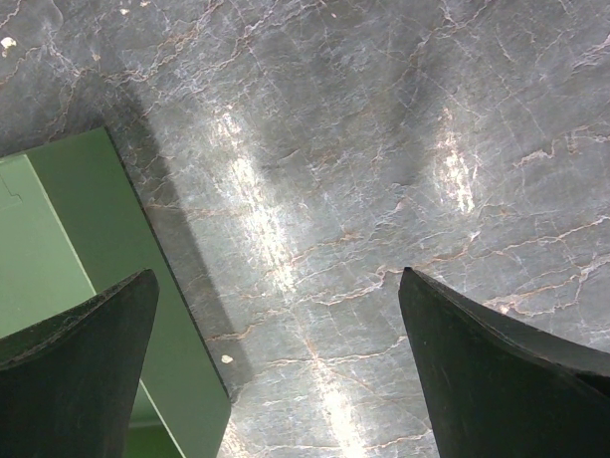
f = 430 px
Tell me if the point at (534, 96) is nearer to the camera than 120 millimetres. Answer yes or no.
no
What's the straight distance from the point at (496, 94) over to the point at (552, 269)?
I'd say 89 millimetres.
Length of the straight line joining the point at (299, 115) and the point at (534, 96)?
Around 99 millimetres, point to point.
